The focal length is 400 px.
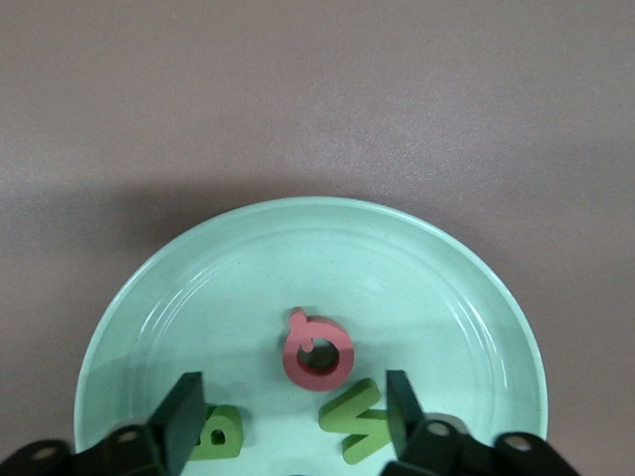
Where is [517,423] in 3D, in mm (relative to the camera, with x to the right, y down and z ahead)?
(90, 84, 178)

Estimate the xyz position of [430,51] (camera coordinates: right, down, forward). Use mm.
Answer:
(49, -82, 174)

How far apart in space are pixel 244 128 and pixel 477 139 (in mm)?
103

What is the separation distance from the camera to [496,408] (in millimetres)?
183

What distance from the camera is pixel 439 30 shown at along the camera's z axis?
0.567 ft

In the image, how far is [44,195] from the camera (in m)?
0.175

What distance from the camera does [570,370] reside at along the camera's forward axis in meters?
0.195

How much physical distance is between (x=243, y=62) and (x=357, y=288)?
0.362ft

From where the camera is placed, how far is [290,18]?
0.558 feet

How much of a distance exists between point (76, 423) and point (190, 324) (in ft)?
0.194

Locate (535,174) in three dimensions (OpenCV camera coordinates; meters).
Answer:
(0.100, -0.029, 0.182)

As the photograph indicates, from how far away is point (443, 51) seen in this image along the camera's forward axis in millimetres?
174

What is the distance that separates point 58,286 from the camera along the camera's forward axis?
7.10 inches

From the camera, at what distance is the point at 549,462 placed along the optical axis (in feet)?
0.306

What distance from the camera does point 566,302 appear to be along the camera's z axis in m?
0.190

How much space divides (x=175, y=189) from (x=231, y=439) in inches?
4.52

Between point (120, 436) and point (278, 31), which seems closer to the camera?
point (120, 436)

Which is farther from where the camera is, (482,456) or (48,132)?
(48,132)

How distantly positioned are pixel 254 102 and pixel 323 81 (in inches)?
1.24

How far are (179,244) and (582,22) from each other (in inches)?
7.78

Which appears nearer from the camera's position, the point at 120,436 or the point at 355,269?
the point at 120,436
